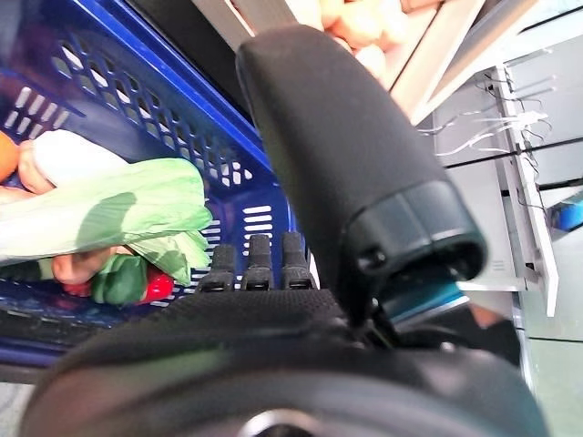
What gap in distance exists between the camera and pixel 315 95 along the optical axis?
0.065 metres

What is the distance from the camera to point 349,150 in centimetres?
5.7

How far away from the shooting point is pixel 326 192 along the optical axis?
5.7cm

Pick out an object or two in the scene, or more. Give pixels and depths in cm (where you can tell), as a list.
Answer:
- cabbage (110, 210): 33.4 cm
- basket wall (138, 101)

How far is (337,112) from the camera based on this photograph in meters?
0.062

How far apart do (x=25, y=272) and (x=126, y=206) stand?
0.150m

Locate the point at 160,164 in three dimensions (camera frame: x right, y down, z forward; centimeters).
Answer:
(-17.4, -6.5, 37.6)

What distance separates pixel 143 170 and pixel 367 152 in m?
0.375

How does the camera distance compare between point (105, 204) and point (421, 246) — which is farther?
point (105, 204)

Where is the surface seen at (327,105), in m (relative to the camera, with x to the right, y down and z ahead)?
(0.009, -0.025, 0.063)

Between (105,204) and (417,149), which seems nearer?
(417,149)

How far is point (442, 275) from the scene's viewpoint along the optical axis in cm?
5.5

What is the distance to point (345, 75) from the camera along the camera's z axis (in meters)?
0.067

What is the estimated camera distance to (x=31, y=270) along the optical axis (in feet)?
1.117

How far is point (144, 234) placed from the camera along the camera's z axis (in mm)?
357

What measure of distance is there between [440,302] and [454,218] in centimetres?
1.7

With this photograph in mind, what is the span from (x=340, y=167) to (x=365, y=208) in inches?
0.42
